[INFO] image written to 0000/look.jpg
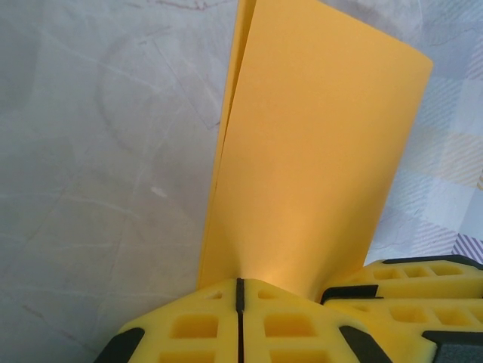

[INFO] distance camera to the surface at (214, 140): 7.0 cm
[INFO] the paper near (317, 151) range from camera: 9.5 cm
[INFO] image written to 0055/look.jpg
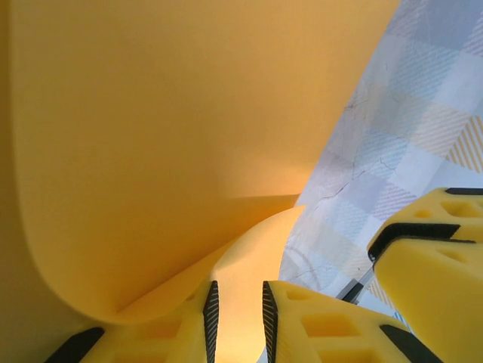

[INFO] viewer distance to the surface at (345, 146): 12.4 cm
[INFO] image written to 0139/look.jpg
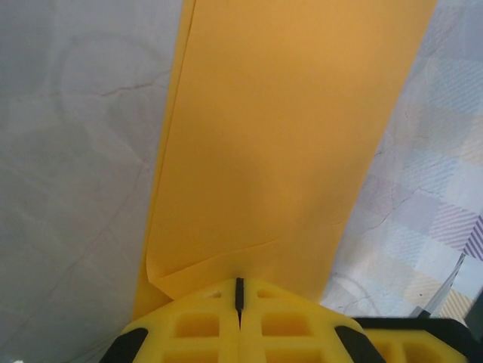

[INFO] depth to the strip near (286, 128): 8.3 cm
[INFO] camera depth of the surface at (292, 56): 7.4 cm
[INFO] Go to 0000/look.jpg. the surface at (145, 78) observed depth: 5.4 cm
